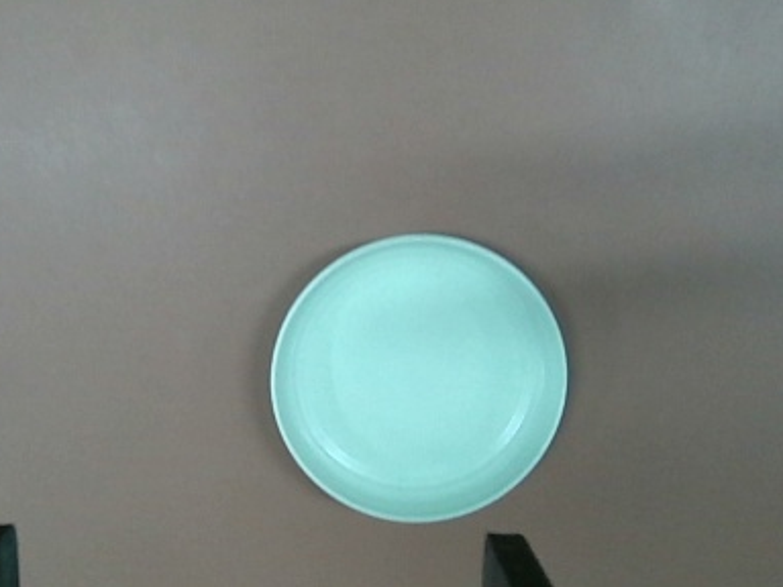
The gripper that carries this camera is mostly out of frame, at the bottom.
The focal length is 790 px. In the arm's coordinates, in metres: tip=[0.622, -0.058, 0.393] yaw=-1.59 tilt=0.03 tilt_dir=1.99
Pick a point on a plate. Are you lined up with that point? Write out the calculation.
Plate: pixel (421, 357)
Where the gripper would land: (304, 309)
Gap right in the picture ≈ 0.081 m
Gap up in the picture ≈ -0.038 m
Picture right, in the arm's axes = (cos(yaw), sin(yaw)) = (cos(-1.59), sin(-1.59)) = (-0.019, -1.000)
Picture up, in the arm's axes = (-sin(yaw), cos(yaw)) = (1.000, -0.019)
Move = gap right × picture right + gap up × picture up = 0.081 × (-0.019, -1.000) + (-0.038) × (1.000, -0.019) = (-0.040, -0.080) m
Target = tip + move = (0.622, -0.058) + (-0.040, -0.080) = (0.582, -0.138) m
Distance to move = √((-0.040)² + (-0.080)²) = 0.089 m
Lined up (within 0.02 m)? 0.089 ≥ 0.02, so no
